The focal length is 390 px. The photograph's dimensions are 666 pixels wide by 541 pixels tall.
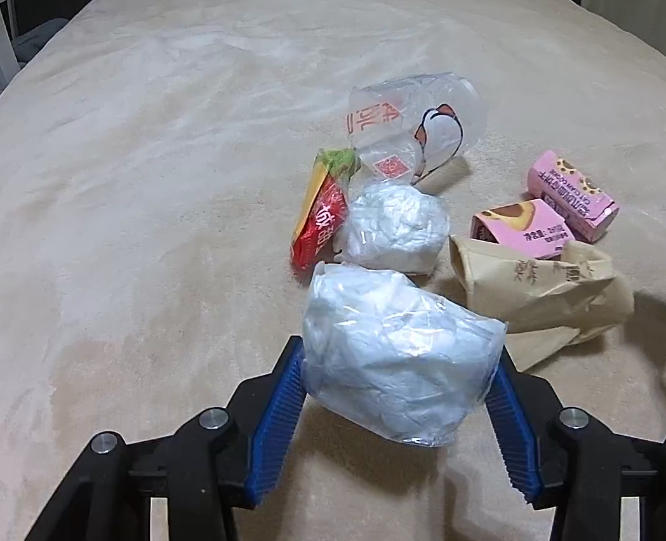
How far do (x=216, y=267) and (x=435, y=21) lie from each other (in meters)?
0.504

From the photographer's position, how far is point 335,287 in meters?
0.097

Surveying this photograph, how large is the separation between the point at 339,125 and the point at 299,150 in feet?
0.146

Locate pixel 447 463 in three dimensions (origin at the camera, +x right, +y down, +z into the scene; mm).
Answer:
(46, 84, 150)

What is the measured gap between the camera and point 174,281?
208 millimetres

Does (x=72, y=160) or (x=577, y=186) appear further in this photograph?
(x=72, y=160)

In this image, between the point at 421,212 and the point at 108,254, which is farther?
the point at 108,254

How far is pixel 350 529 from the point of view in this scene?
0.132m

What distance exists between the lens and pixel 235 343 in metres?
0.184

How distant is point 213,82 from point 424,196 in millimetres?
284

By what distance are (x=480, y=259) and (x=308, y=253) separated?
86mm

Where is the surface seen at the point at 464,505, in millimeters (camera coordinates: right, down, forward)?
(52, 102, 140)

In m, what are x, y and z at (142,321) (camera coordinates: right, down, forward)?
(-0.102, 0.028, 0.190)

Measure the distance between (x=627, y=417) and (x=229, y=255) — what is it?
9.25 inches

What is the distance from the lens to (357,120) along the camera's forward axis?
0.251 metres

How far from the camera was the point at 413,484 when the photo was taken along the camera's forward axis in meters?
0.145

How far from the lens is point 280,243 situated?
226mm

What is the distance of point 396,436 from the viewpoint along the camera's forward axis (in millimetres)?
99

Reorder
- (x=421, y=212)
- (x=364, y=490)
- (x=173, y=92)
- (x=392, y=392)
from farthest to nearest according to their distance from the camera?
(x=173, y=92)
(x=421, y=212)
(x=364, y=490)
(x=392, y=392)

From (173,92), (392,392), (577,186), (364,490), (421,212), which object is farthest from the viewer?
(173,92)

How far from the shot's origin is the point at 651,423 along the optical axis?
0.480 ft

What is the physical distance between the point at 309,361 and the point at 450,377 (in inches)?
1.42

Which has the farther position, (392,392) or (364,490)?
(364,490)
